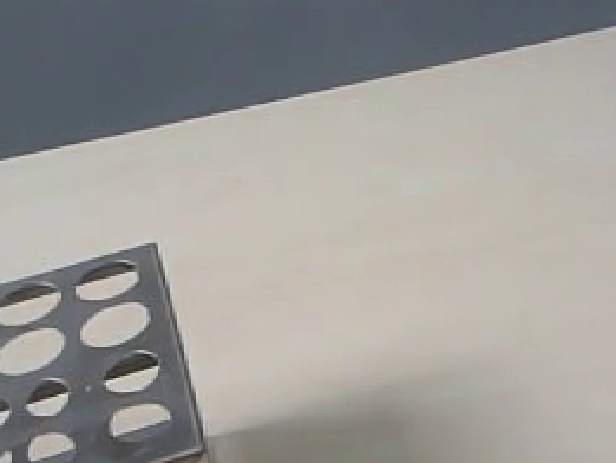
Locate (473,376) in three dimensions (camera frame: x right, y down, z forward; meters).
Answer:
(0.063, 0.055, 0.438)

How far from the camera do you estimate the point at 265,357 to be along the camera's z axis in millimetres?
472

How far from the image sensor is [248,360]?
0.473 metres

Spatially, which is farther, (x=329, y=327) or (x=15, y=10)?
(x=15, y=10)

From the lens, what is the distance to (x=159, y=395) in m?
0.321

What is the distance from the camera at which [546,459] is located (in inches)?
15.46

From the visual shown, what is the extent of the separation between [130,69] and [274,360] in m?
0.573

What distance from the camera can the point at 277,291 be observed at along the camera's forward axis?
512mm

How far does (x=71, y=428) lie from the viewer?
12.37 inches

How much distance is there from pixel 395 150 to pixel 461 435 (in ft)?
0.751

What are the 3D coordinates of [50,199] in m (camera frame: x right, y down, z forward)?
(-0.138, -0.017, 0.633)

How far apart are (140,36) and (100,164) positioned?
343 mm

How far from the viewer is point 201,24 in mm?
979

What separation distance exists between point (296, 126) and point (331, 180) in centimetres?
7.3

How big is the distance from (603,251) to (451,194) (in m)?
0.091

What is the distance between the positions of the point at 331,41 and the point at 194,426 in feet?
2.380

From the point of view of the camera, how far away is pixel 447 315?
1.557 feet

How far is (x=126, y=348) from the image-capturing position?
1.133ft

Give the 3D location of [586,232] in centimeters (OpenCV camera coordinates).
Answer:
(12.3, 0.1, 50.8)

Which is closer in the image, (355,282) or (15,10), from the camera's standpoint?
(355,282)

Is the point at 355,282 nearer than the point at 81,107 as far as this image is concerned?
Yes
